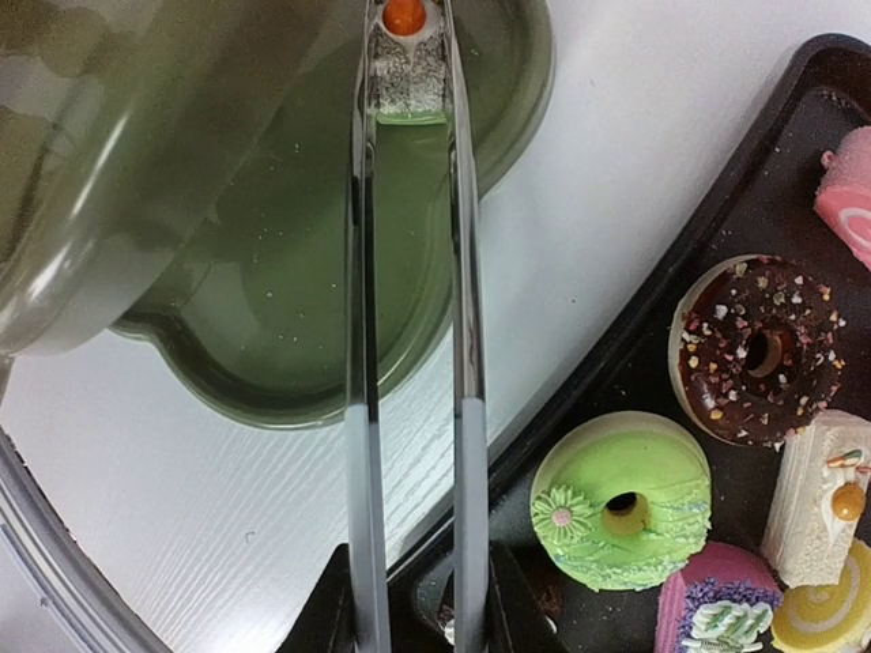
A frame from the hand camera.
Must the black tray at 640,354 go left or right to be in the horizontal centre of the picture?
left
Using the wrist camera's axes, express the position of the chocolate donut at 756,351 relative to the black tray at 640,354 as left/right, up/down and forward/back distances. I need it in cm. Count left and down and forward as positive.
[-3.9, -0.1, -2.3]
